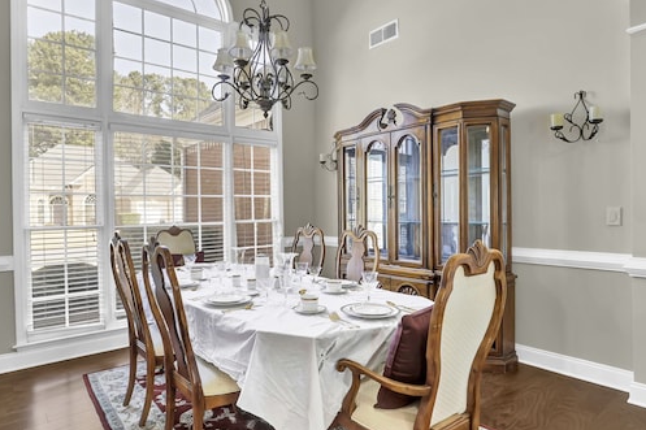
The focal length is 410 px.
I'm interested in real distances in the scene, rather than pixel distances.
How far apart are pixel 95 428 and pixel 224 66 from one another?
2.41 meters

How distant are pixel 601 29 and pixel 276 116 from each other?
3306 millimetres

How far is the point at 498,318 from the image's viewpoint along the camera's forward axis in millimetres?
1763

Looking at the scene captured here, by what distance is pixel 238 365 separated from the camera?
6.16ft

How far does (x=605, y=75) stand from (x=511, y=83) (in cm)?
67

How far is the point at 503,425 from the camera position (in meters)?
2.49

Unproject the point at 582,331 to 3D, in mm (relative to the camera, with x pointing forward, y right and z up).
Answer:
(3197, 1972, -889)

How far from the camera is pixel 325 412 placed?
169 centimetres

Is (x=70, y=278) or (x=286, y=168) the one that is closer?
(x=70, y=278)

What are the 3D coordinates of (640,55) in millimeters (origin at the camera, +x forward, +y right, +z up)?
(2738, 2060, 1042)

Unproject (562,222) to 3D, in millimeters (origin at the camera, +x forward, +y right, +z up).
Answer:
(3281, 1868, -60)

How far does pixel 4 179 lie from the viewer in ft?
10.7

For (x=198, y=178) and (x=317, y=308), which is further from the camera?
(x=198, y=178)

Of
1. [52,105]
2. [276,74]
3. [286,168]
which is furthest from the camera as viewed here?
[286,168]

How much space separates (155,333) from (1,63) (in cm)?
256

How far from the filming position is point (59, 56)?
3525 millimetres

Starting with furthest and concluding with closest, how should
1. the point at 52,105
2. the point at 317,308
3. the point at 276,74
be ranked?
the point at 52,105
the point at 276,74
the point at 317,308

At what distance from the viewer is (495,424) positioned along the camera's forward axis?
8.22 feet

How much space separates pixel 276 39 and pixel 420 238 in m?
2.05

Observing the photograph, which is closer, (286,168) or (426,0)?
(426,0)

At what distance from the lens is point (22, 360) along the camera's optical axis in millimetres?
3321

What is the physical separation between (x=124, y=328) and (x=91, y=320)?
0.30 meters

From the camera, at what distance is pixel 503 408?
271cm
